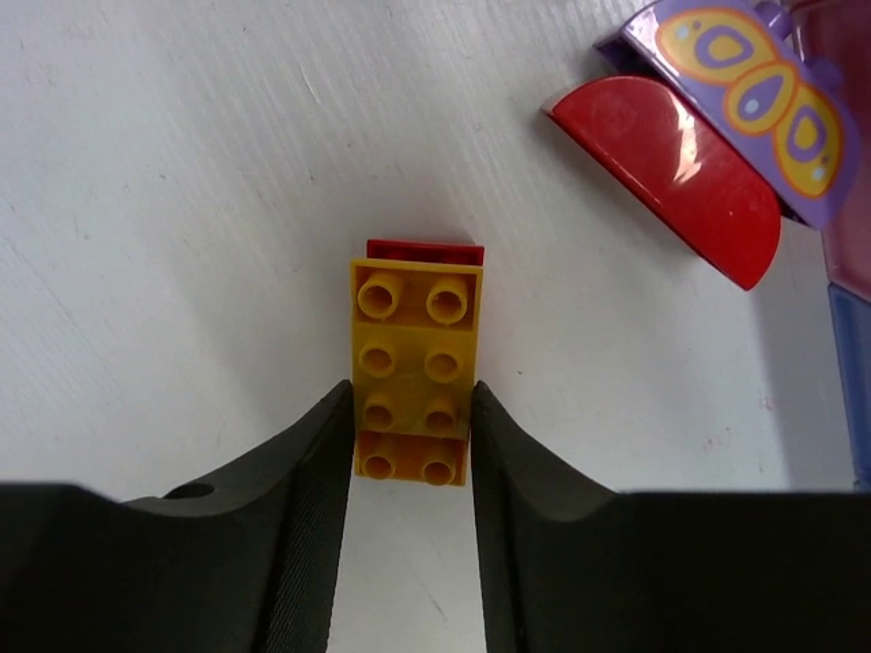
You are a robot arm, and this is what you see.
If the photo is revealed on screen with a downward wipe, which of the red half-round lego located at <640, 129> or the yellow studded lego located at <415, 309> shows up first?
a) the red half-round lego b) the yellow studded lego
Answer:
a
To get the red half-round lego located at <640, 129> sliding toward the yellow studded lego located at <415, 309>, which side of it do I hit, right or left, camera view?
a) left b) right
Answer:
b
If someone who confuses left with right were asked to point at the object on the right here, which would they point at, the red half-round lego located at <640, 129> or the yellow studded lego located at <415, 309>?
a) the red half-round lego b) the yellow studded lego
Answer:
b
